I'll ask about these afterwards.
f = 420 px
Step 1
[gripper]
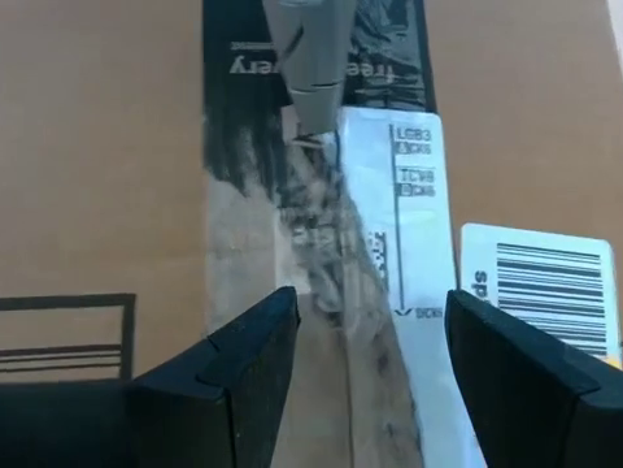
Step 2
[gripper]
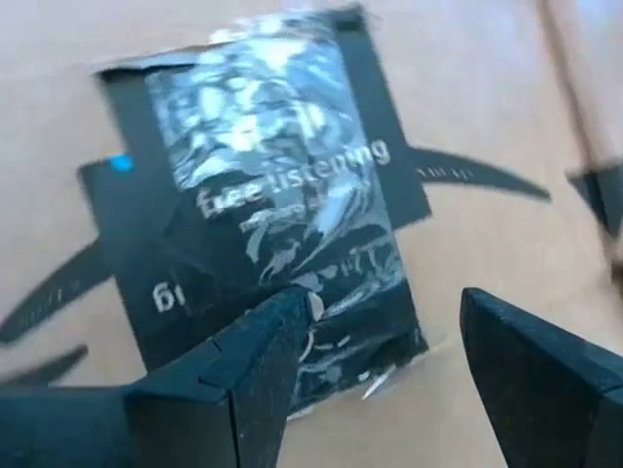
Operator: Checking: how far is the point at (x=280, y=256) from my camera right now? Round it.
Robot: About 11 centimeters.
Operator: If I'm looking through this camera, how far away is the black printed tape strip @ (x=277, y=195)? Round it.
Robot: Looks like 11 centimeters.
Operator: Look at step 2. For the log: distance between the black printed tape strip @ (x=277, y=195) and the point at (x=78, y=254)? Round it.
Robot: Best guess: 5 centimeters.
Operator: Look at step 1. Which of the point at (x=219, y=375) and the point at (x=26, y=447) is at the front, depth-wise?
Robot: The point at (x=26, y=447) is nearer the lens.
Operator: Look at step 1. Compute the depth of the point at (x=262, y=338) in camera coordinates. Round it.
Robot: Looks like 8 centimeters.
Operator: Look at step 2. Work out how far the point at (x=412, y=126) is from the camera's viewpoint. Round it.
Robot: I'd say 14 centimeters.
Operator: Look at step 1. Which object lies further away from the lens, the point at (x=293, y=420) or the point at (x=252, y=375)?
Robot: That would be the point at (x=293, y=420).
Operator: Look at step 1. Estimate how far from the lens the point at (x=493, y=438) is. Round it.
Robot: That's 8 centimeters.
